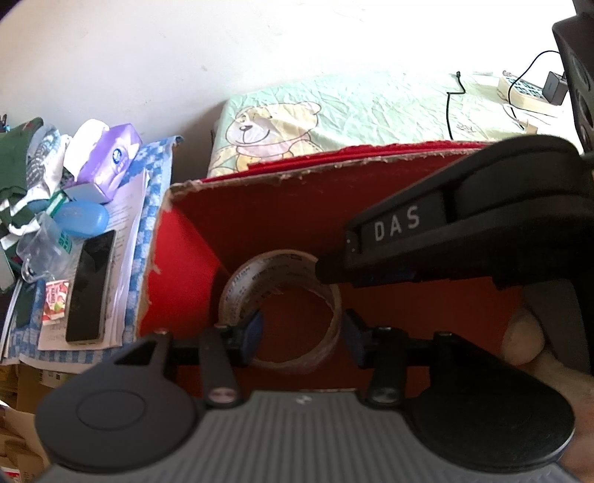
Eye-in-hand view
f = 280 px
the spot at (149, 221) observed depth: 330 mm.
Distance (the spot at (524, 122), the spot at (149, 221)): 590 mm.
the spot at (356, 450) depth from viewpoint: 43 mm.
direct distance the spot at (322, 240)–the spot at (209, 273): 82 mm.
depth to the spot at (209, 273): 187 mm.
